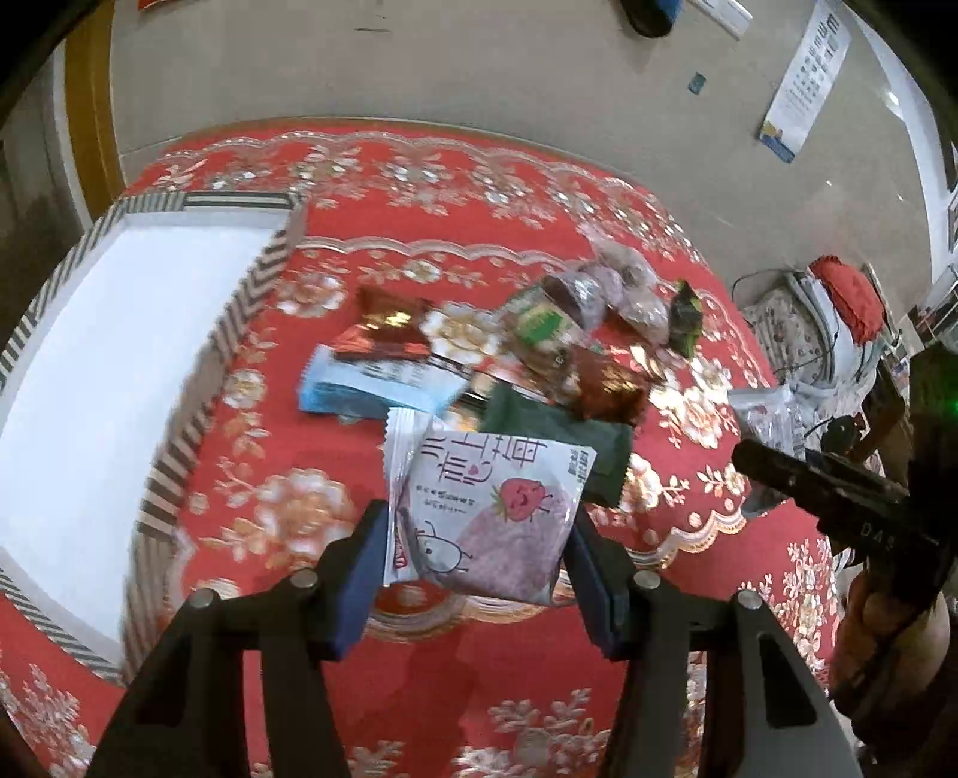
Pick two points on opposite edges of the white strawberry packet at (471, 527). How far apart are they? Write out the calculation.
Real size ≈ 5.4 cm
Endpoints: (458, 592), (492, 433)
Size in the image = sqrt((492 - 458)^2 + (592 - 433)^2) = 163 px
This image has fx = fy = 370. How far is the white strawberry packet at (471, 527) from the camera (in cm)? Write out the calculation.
Depth = focal length * real size / size in the image = 370 * 5.4 / 163 = 12.3 cm
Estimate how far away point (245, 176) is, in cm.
28.4
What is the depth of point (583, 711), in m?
0.151
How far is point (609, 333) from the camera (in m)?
0.297
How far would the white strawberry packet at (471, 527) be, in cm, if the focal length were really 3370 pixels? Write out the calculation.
Depth = focal length * real size / size in the image = 3370 * 5.4 / 163 = 111.6 cm
